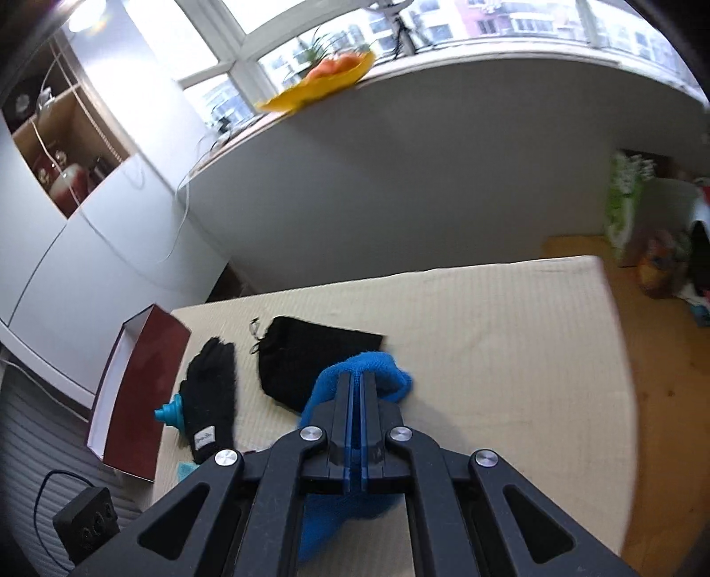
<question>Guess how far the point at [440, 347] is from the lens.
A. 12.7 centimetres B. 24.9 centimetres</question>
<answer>B.</answer>
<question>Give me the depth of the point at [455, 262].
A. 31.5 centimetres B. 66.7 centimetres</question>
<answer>B.</answer>
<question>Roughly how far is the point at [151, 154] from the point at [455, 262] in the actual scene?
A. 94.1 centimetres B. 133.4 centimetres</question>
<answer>A.</answer>
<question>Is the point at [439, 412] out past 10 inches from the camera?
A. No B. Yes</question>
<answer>A.</answer>
